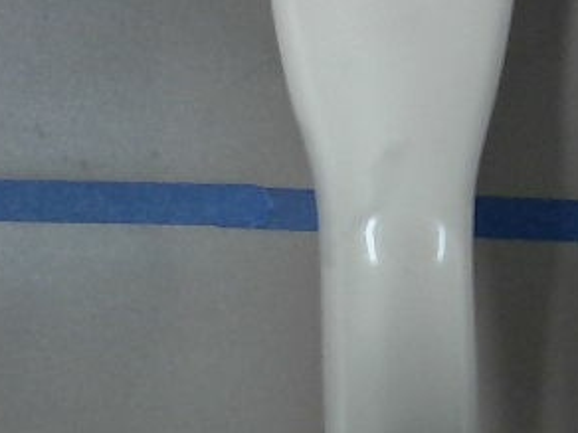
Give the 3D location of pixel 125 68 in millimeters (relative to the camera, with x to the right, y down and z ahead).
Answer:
(-35, -32, 199)

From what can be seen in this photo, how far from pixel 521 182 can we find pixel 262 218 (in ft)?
0.191

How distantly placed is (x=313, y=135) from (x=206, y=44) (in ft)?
0.228

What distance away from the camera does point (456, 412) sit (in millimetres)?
134

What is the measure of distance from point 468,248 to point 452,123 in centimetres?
1.9

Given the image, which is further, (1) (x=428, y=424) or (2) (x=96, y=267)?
(2) (x=96, y=267)

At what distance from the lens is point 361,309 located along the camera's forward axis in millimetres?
134

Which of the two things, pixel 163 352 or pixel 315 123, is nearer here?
pixel 315 123

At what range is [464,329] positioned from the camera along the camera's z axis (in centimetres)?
13.4

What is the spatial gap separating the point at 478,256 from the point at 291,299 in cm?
4.4

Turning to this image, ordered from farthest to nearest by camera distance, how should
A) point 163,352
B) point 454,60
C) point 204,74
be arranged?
point 163,352
point 204,74
point 454,60

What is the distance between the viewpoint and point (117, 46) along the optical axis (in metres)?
0.198

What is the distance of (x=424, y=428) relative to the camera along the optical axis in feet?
0.438

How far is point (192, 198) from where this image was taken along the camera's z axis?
0.679 ft

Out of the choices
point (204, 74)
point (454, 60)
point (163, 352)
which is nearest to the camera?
point (454, 60)

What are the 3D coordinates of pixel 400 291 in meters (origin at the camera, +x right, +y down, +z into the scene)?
(0.016, 0.011, 0.133)

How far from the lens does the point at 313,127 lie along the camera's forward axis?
0.135 meters

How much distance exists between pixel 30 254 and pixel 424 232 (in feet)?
0.369

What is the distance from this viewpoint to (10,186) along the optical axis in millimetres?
208

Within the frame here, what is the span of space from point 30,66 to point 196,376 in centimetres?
8.1

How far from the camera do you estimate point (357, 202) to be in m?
0.133

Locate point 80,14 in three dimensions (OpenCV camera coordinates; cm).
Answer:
(-4.4, -4.3, 19.6)

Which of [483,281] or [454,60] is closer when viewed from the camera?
[454,60]
